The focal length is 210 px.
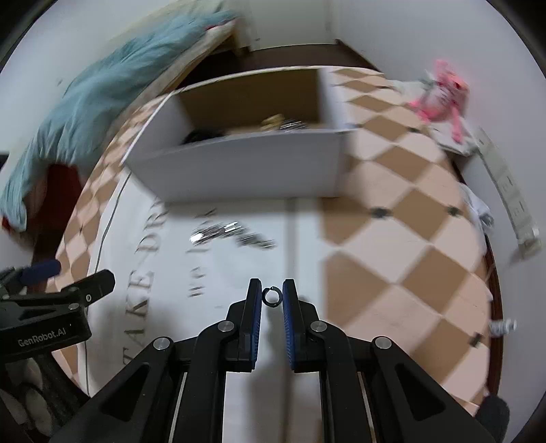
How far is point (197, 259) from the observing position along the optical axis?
0.548 feet

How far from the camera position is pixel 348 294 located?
0.447 ft

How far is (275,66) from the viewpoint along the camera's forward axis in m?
1.316

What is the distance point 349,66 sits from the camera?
1.195 meters

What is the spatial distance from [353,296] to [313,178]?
9.0 centimetres

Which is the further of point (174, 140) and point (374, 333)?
point (174, 140)

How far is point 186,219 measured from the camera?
187mm

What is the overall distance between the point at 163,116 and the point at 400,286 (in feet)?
0.893

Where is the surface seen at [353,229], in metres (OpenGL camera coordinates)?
(0.064, 0.002, -0.157)

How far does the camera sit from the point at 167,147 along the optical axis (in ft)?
0.640

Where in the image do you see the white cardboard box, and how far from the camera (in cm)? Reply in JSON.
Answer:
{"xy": [246, 170], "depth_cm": 14.9}

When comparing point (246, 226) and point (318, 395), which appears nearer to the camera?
point (318, 395)

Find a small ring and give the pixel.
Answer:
(271,295)

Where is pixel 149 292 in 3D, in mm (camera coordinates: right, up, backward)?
(-109, -55, -160)

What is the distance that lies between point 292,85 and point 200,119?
4.73 inches

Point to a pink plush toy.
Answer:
(443, 95)

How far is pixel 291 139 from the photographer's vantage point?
0.391 ft

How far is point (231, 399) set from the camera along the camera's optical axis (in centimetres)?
11.3

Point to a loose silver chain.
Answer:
[228, 229]

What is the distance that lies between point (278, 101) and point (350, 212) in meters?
0.147
